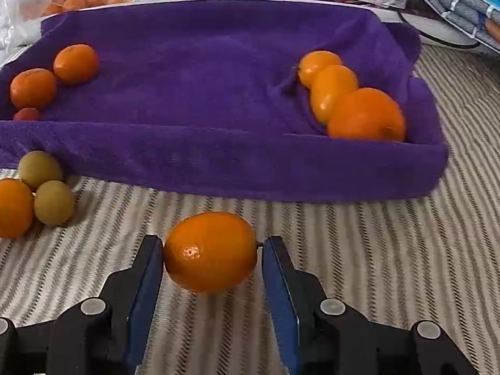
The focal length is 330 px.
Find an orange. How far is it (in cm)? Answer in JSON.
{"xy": [210, 252], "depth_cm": 11.0}
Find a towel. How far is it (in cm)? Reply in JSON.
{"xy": [206, 76], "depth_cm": 25.0}
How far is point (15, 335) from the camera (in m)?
0.063
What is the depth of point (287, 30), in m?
0.287
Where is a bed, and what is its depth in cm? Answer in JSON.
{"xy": [473, 252], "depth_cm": 12.8}
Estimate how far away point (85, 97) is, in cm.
25.0
